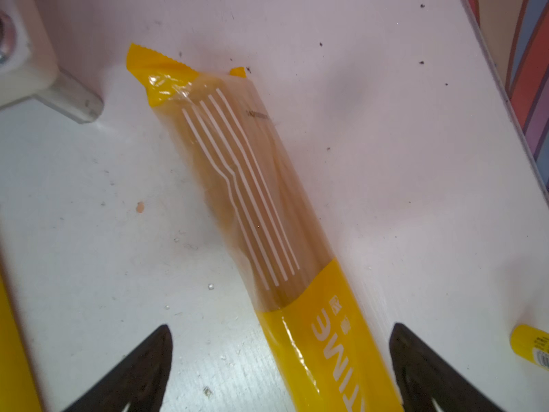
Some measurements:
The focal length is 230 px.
Operator: Give me the depth of the spot at pixel (68, 180). Tell me briefly.
Robot: Around 17.2 centimeters.
Operator: Find the distance between the spot at pixel (61, 181) and the camera. Tell me briefly.
Robot: Its depth is about 17.1 centimeters.
Operator: depth of the spot at pixel (79, 388)
Tell me briefly.
Robot: Around 16.3 centimeters.
Operator: How far is the spot at pixel (545, 277) from where the picture was taken? Tell me briefly.
Robot: The camera is 19.2 centimeters from the spot at pixel (545, 277).
Operator: What is the distance between the camera and the spot at pixel (28, 137)? Tell me briefly.
Robot: Depth: 17.1 centimeters.
Operator: Give me the range from the camera to the spot at pixel (108, 170). Tell me briefly.
Robot: It's roughly 17.4 centimeters from the lens.
Operator: Range to the spot at pixel (490, 282)? Tell me briefly.
Robot: Maybe 18.9 centimeters.
